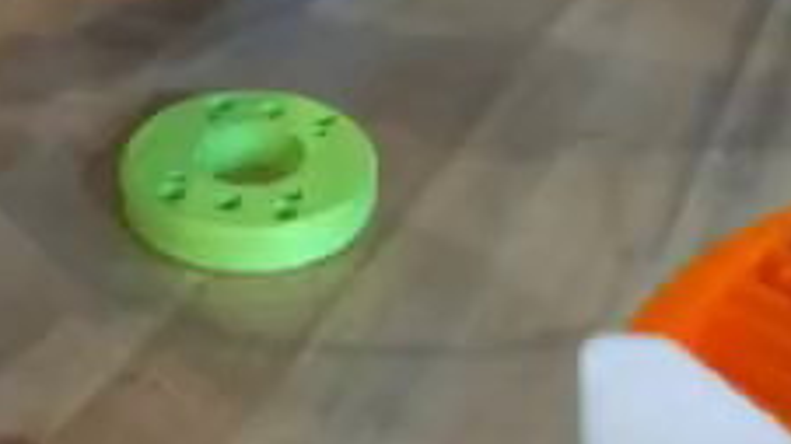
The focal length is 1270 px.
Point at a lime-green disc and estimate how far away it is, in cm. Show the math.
Location: (253, 169)
Edge pixels: (120, 181), (376, 181)
Apparent size = 376 - 120 = 256 px
True size ≈ 8.6 cm
Distance = focal length * true size / apparent size = 1270 * 8.6 / 256 = 42.7 cm
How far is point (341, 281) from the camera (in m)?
0.430
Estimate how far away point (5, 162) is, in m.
0.461
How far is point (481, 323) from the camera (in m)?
0.421
